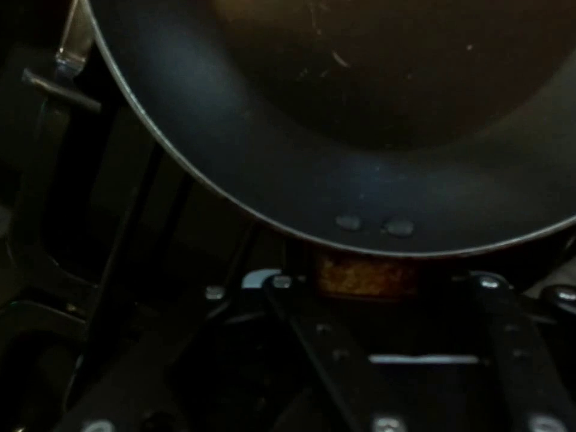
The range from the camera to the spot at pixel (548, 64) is 158 mm.
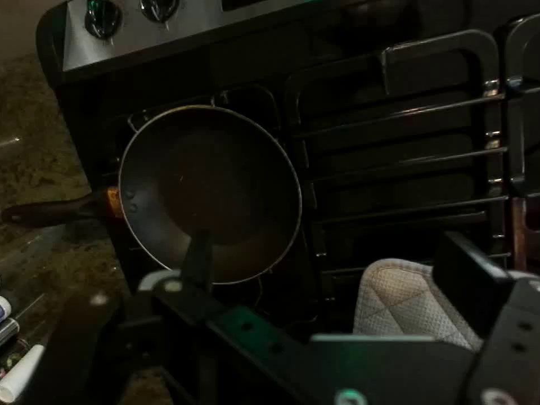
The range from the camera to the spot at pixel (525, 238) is 463 mm.
